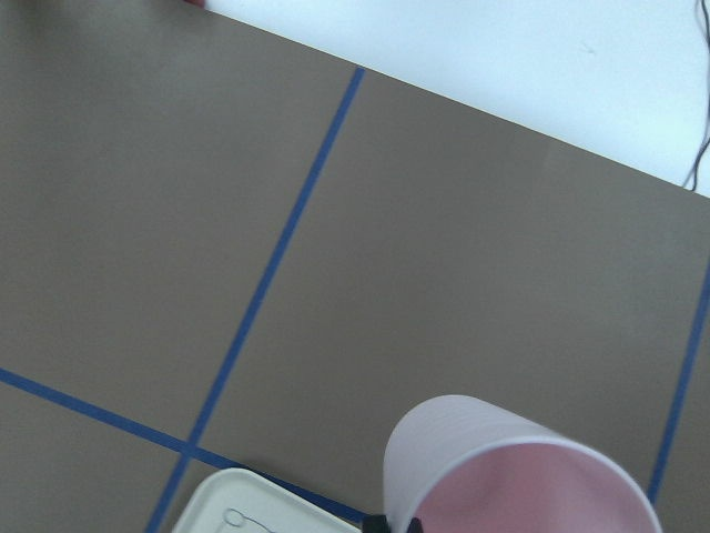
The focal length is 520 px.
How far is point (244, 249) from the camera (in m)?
0.482
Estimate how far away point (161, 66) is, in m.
0.513
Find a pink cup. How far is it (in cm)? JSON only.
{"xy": [472, 444], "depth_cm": 15.5}
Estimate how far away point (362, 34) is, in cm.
57.2
